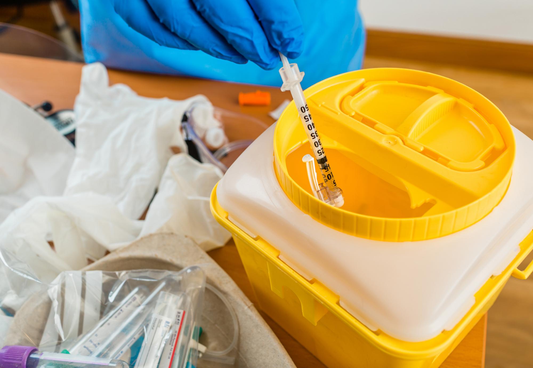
is the yellow container lid located at x=399, y=153 further away than 76cm from cam

no

is the syringe barrel located at x=109, y=322 further away than 22cm from cam

yes

is the packaged syringe in sterile wrapper located at x=162, y=332 further away than 78cm from cam

no

is the syringe located at x=312, y=134 further away than 20cm from cam

yes

is pixel x=208, y=116 further away than 30cm from cam

yes

